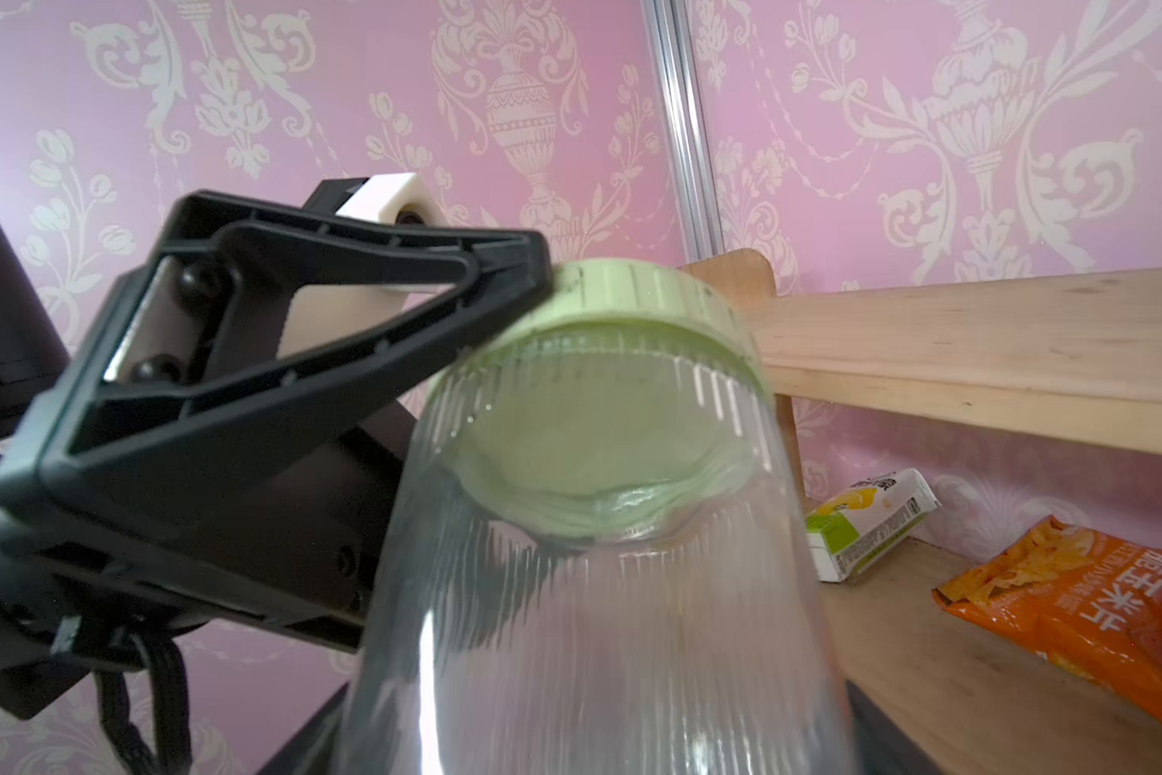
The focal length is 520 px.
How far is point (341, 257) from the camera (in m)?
0.104
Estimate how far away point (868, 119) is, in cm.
47.4
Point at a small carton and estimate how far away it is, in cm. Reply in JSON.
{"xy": [877, 511], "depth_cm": 44.9}
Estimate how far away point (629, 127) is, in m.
0.644
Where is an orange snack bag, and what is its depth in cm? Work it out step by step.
Pixel: (1100, 602)
Edge pixels: (1063, 667), (1127, 542)
Apparent size = √((1127 - 1063)² + (667 - 542)²) = 140 px
Actual size ≈ 8.6 cm
Depth = focal length × actual size / apparent size = 520 × 8.6 / 140 = 31.9 cm
